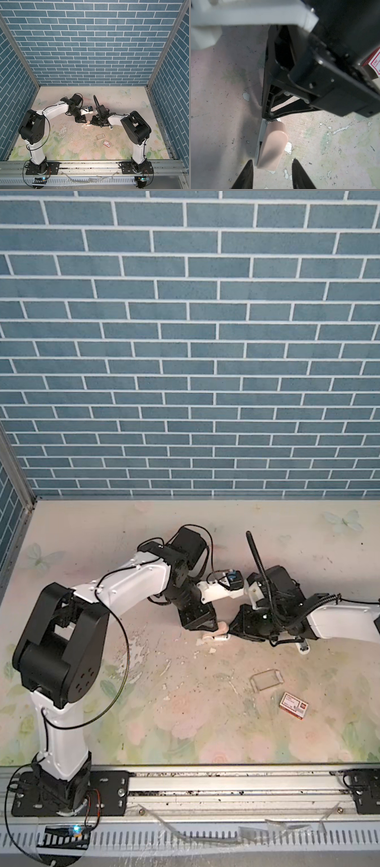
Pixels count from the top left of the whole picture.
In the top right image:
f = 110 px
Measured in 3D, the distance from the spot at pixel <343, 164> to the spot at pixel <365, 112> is 0.159m.
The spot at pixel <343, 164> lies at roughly 0.182m from the camera.
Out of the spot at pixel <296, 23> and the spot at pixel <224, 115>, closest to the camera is the spot at pixel <296, 23>.
